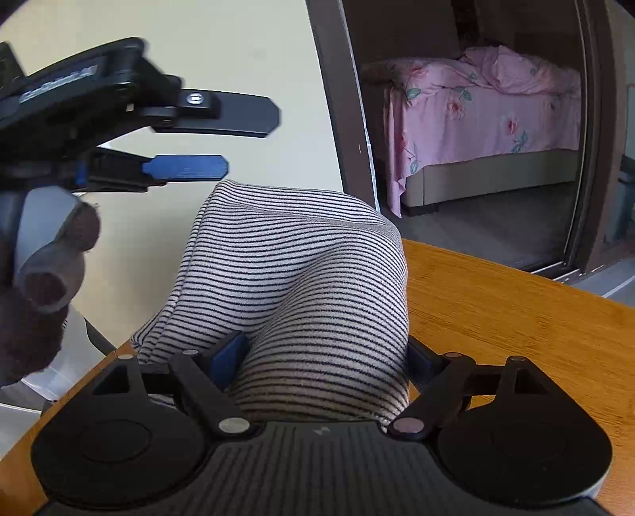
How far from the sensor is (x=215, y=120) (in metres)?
0.100

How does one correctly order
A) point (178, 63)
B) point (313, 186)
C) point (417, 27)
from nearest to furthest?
point (178, 63) < point (313, 186) < point (417, 27)

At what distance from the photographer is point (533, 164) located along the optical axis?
113.4cm

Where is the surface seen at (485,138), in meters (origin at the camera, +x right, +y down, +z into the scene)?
(0.699, -0.562, 1.031)

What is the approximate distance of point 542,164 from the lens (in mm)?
1133

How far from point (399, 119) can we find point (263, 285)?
1.057 meters

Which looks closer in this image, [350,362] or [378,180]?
[350,362]

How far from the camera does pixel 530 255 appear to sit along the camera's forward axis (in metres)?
0.921

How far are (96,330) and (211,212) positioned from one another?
1.152ft

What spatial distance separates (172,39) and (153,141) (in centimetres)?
13.9

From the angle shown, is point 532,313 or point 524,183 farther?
point 524,183

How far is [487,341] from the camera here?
0.573ft

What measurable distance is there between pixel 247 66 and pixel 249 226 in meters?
0.253

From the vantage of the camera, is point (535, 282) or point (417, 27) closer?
point (535, 282)

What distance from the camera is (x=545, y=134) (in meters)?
1.013

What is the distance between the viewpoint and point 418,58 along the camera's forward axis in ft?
2.981

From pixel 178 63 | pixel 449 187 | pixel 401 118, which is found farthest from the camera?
pixel 449 187

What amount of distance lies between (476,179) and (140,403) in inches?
55.78

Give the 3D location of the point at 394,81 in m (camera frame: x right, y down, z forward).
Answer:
(0.284, -0.725, 0.945)

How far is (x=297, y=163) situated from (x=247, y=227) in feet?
0.768

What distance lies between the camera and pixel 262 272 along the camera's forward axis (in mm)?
157

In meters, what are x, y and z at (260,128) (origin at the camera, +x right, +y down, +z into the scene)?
(-0.024, -0.058, 0.110)

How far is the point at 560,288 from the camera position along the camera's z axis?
0.618 feet
